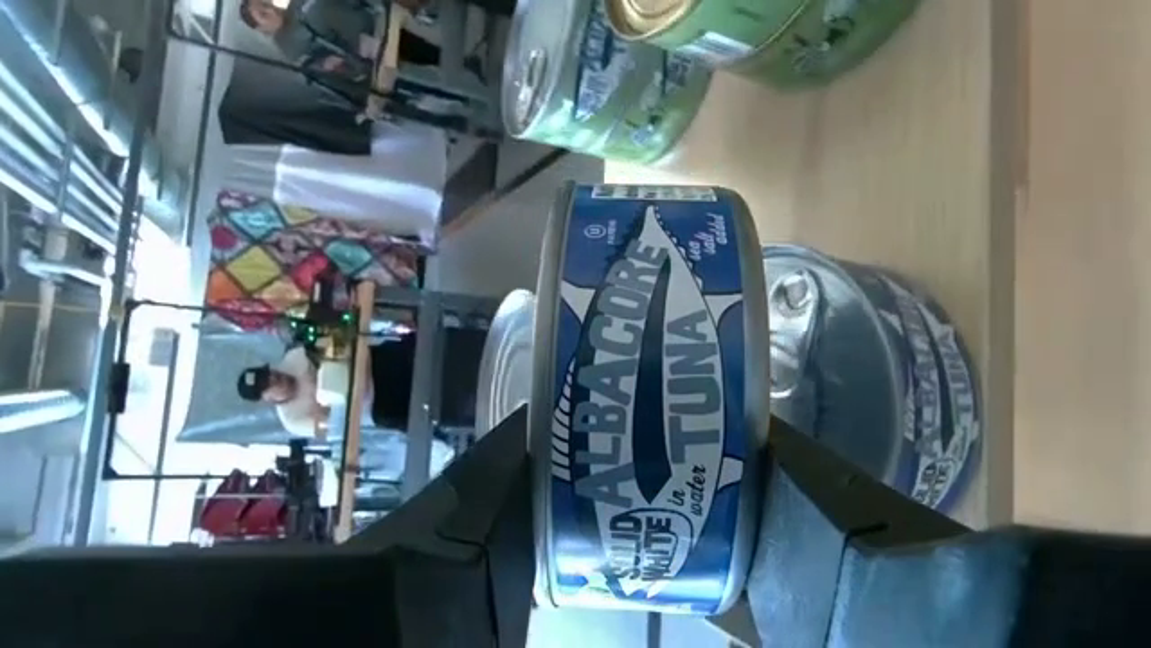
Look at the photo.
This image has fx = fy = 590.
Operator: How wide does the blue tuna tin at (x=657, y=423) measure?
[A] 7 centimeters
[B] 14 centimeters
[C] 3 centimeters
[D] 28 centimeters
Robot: C
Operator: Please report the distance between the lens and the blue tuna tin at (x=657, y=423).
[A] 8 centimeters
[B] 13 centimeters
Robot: A
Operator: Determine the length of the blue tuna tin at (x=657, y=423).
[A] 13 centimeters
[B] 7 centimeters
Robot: B
